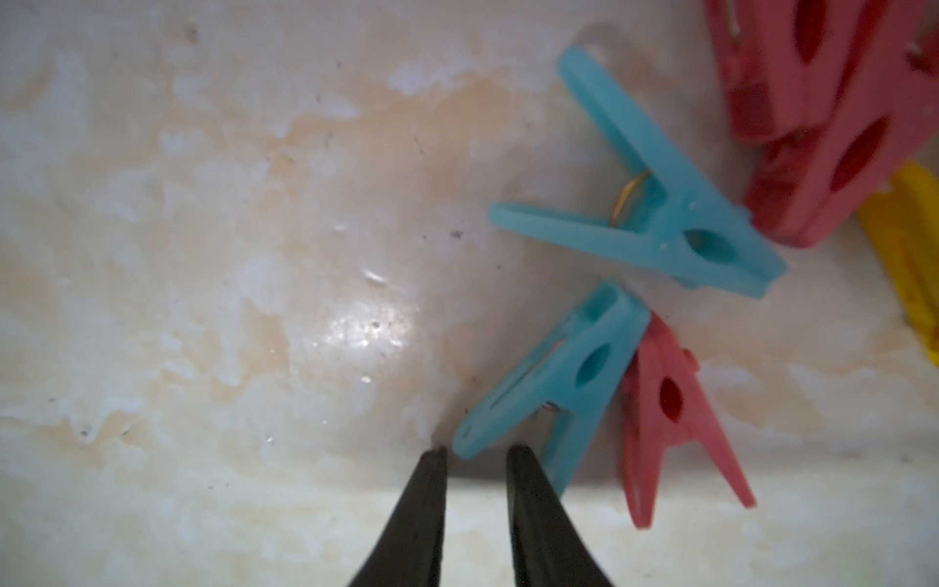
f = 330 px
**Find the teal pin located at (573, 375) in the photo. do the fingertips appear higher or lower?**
In the photo, the fingertips appear lower than the teal pin located at (573, 375).

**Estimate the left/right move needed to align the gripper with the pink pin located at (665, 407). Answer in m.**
About 0.041m to the right.

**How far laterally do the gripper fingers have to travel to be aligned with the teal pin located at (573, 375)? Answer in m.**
Approximately 0.018m to the right.

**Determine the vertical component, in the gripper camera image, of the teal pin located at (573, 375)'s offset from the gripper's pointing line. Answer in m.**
Roughly 0.038m up.

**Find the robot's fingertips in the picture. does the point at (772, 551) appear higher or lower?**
In the picture, the point at (772, 551) appears lower than the robot's fingertips.

